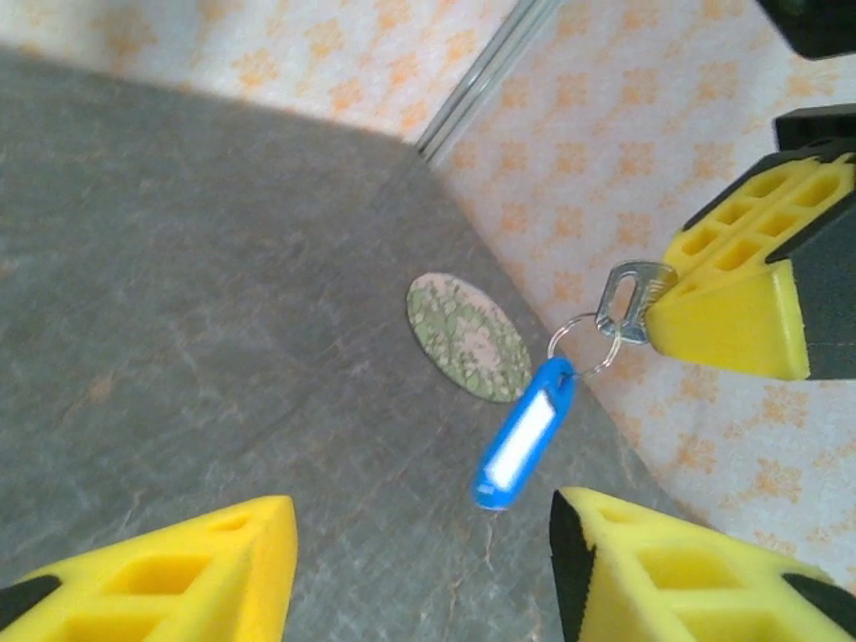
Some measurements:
Does the small silvery metal key have to move left or right to be centred horizontally in the picture?
(A) left (B) right
(A)
Judging by the photo, are the gripper fingertips left of the blue plastic tag or right of it?
(A) right (B) left
(B)
The blue plastic tag is the goal: which vertical direction on screen gets the small silvery metal key there?
(A) up (B) down
(B)
